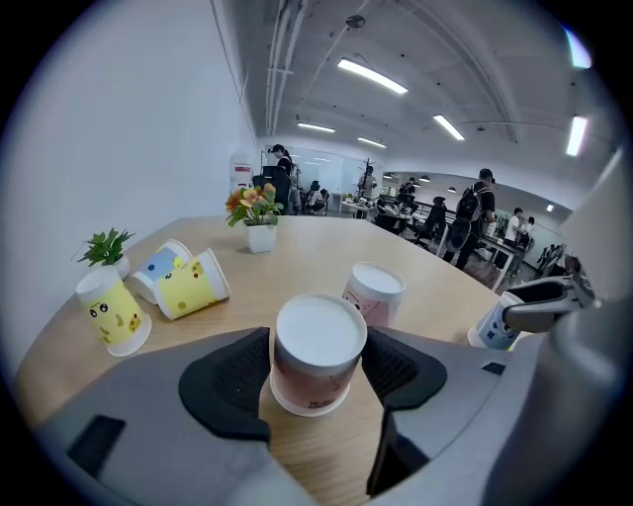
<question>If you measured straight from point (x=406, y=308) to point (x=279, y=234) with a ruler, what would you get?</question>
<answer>Around 0.398 m.</answer>
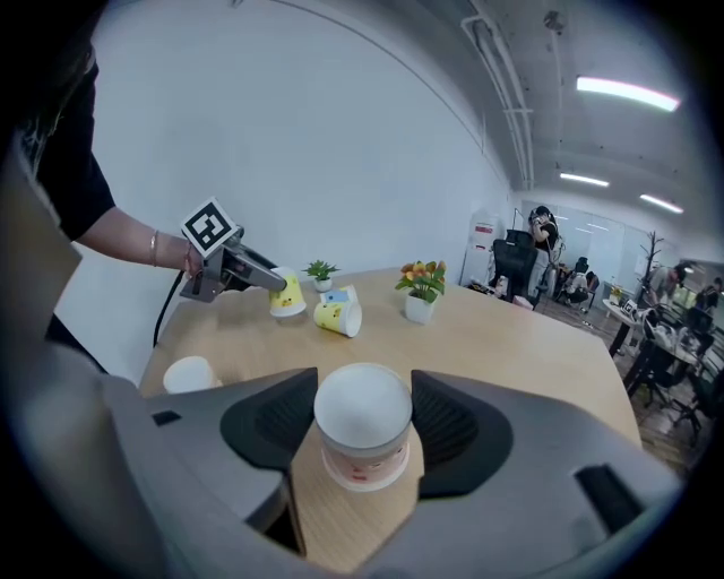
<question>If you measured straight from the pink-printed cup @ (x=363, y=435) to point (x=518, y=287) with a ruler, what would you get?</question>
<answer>Around 2.069 m.</answer>
